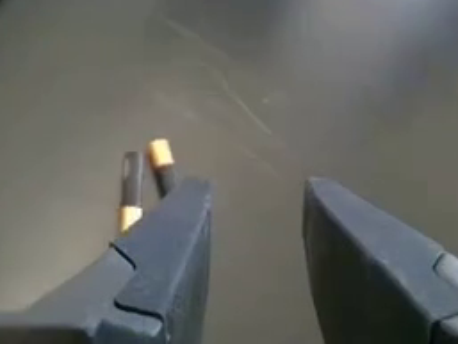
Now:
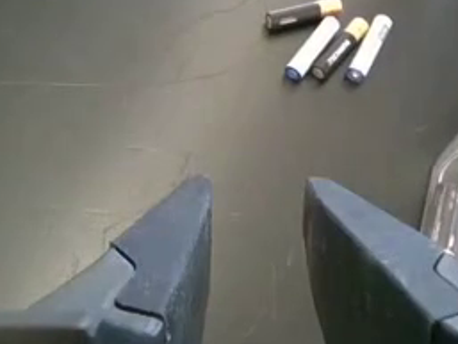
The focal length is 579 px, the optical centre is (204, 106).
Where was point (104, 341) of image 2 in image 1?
on the gripper
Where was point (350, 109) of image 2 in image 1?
out of view
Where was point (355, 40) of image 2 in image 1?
out of view
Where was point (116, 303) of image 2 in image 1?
on the gripper
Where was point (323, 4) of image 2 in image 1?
out of view
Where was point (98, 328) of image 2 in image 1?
on the gripper
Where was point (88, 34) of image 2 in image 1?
out of view
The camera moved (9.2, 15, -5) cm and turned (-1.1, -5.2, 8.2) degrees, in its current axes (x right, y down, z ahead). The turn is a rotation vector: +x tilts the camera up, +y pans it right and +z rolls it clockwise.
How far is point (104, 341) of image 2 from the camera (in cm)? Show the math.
Match in image 1: it moves with the camera, so can't triangulate
Estimated depth ≈ 3.9 cm
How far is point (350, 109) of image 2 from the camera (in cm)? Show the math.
Match in image 1: out of view, so can't triangulate
Estimated depth ≈ 30.3 cm
